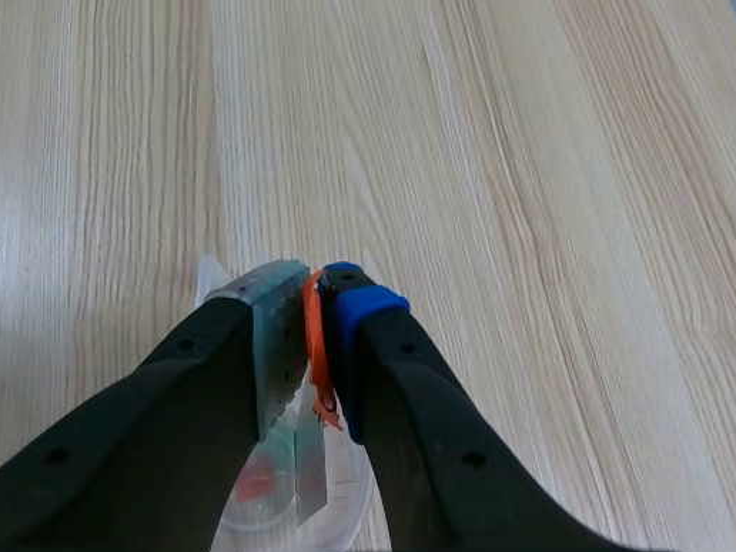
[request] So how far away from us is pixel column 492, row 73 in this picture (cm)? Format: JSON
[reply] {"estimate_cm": 38.6}
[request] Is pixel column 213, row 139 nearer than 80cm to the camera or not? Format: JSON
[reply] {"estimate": true}
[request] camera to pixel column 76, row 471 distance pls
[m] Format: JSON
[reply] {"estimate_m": 0.061}
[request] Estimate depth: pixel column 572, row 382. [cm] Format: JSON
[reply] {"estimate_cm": 31.0}
